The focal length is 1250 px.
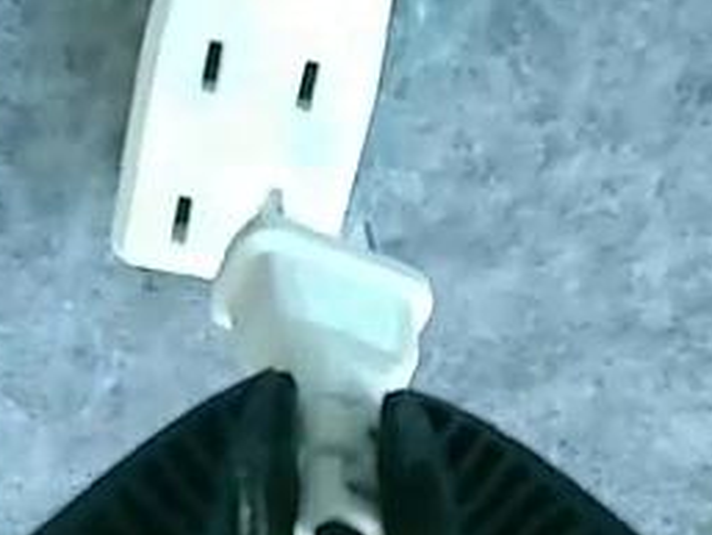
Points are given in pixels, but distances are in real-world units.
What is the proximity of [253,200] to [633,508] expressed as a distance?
90 mm

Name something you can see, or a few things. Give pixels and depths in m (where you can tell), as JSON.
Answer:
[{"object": "white outlet socket", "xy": [259, 90], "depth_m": 0.155}, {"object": "white two-prong plug", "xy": [322, 306]}]

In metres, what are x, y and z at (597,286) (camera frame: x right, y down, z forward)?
(0.037, 0.003, 0.189)

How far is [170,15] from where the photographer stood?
0.494 ft

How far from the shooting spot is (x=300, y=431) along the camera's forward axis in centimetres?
12.3

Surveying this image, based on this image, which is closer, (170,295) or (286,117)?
(286,117)

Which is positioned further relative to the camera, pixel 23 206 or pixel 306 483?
pixel 23 206

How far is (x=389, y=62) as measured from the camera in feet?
0.565

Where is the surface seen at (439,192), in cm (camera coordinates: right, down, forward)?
(1.2, -1.1, 18.2)

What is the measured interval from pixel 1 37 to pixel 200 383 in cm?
6.0

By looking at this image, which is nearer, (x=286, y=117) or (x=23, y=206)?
(x=286, y=117)

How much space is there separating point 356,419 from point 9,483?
9.6cm

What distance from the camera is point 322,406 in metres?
0.126

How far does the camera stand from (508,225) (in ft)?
0.605

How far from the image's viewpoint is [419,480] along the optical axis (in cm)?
11.4

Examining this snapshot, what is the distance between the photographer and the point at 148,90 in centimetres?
15.6

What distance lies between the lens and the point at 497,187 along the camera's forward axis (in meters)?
0.181
